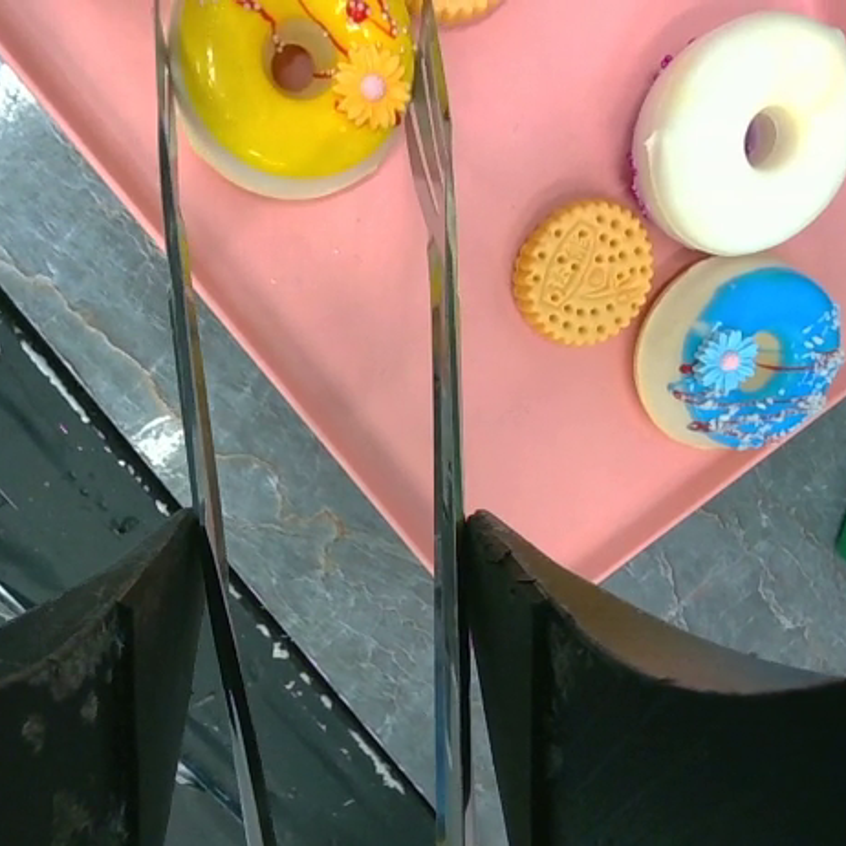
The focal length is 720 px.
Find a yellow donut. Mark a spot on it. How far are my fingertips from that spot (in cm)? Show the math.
Where the fingertips would meet: at (332, 527), depth ~ 14.9 cm
Yellow donut: at (292, 86), depth ~ 18.6 cm
Forward = object depth - fingertip depth = 18.6 - 14.9 = 3.7 cm
Right of the fingertips ~ -1.1 cm
Down from the fingertips ~ -11.0 cm
Distance = sqrt(forward**2 + right**2 + down**2) = sqrt(3.7**2 + (-1.1)**2 + (-11.0)**2) = 11.7 cm
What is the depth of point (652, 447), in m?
0.275
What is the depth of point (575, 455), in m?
0.270
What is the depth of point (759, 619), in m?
0.319
